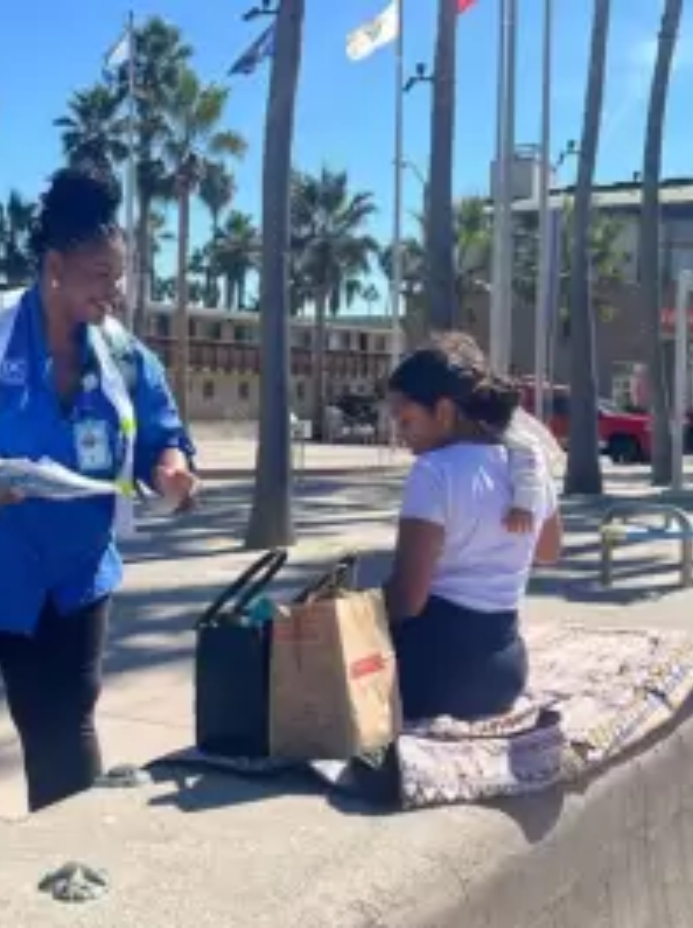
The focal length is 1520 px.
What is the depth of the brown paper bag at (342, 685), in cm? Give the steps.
Edge pixels: (341, 592), (341, 759)
Physical size ≈ 36.6 cm
Size in pixels = 759 - 592 = 167 px
Depth = focal length × physical size / size in pixels = 1520 × 36.6 / 167 = 333.1 cm
